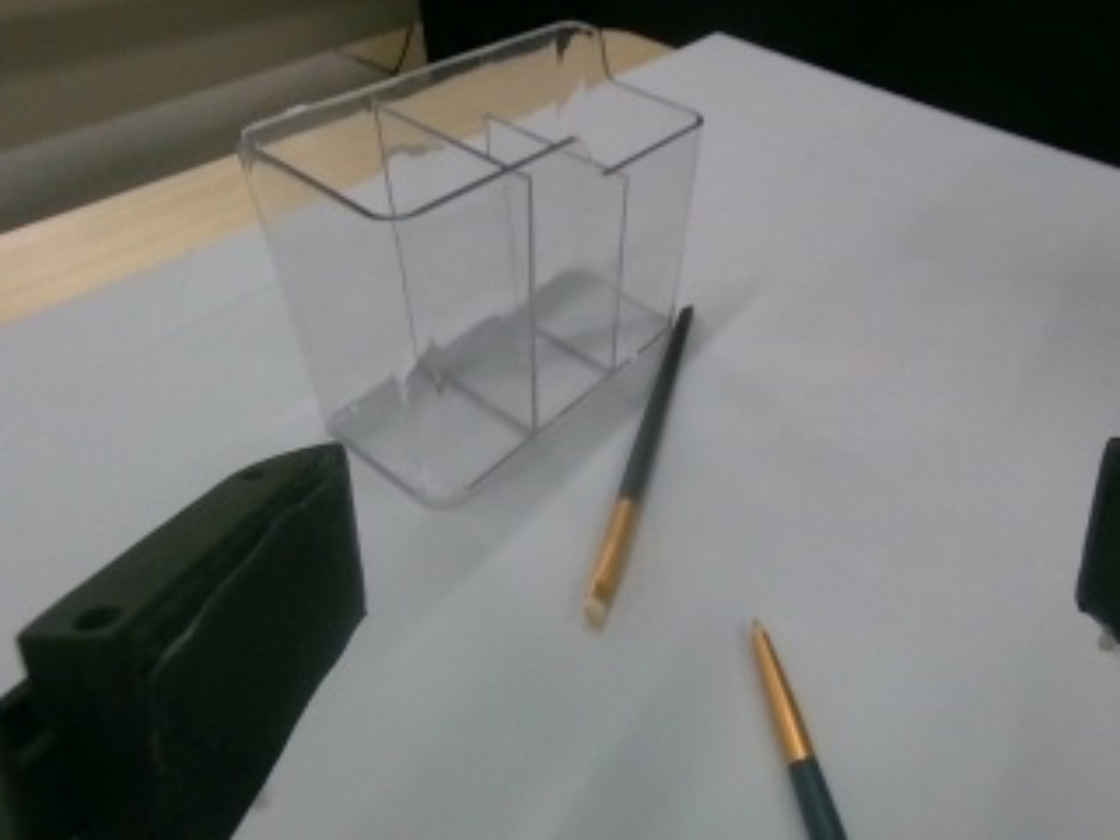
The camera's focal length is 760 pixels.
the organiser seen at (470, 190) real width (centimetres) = 12.8
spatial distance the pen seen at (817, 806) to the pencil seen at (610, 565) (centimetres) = 8.0
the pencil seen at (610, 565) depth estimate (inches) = 8.5
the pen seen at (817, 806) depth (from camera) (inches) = 6.9
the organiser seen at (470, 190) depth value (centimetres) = 17.3
